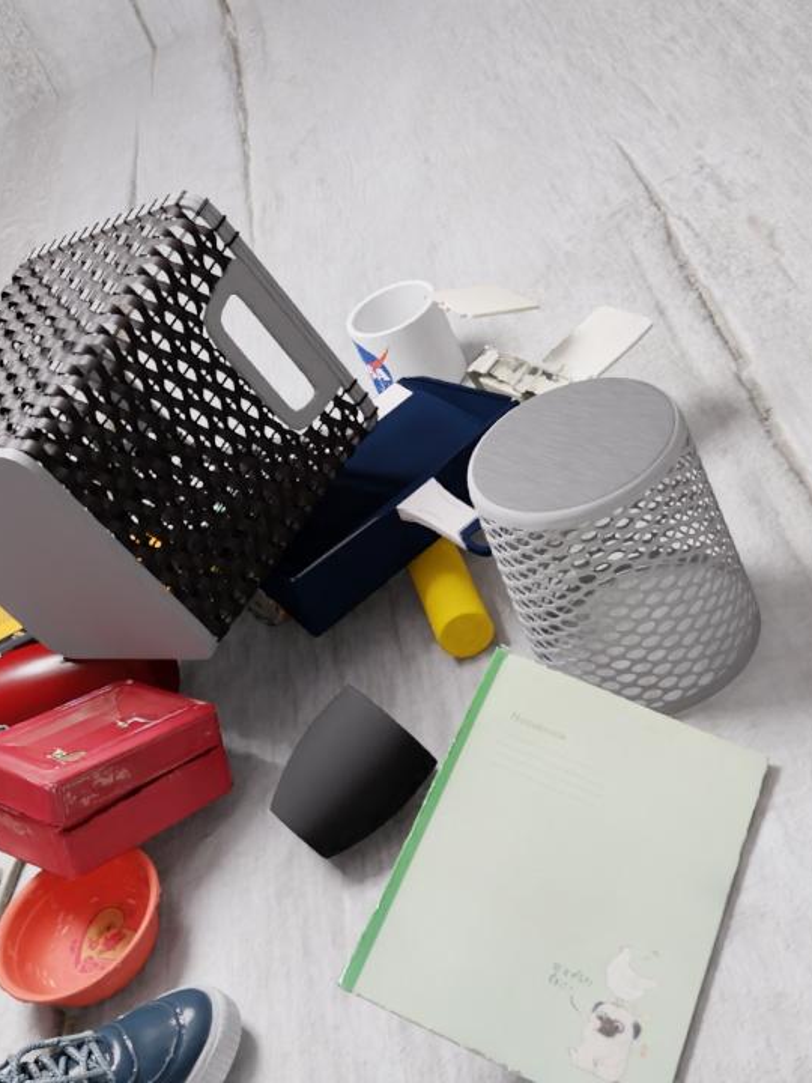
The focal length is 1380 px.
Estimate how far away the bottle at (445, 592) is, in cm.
108.7
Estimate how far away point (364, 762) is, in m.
0.917
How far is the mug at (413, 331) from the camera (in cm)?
135.6
